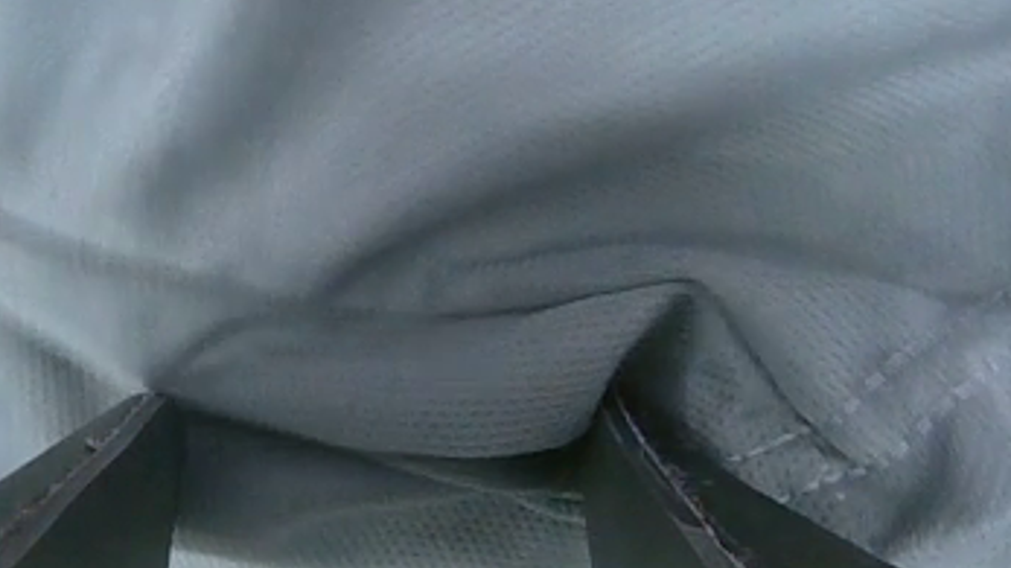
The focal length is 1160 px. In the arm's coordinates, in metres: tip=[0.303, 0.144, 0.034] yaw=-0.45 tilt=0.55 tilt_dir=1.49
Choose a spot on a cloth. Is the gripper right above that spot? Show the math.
Cloth: pixel (362, 10)
Spot straight below the gripper: (376, 416)
Error right in the picture ≈ 0.000 m
Error up in the picture ≈ 0.052 m
Picture right, in the arm's axes = (cos(yaw), sin(yaw)) = (cos(-0.45), sin(-0.45)) = (0.900, -0.435)
Picture up, in the arm's axes = (-sin(yaw), cos(yaw)) = (0.435, 0.900)
Move = error right × picture right + error up × picture up = 0.000 × (0.900, -0.435) + 0.052 × (0.435, 0.900) = (0.023, 0.047) m
Goal = tip + move = (0.303, 0.144) + (0.023, 0.047) = (0.326, 0.191) m
Distance to move = √(0.023² + 0.047²) = 0.052 m
Lined up (within 0.02 m)? 0.052 ≥ 0.02, so no
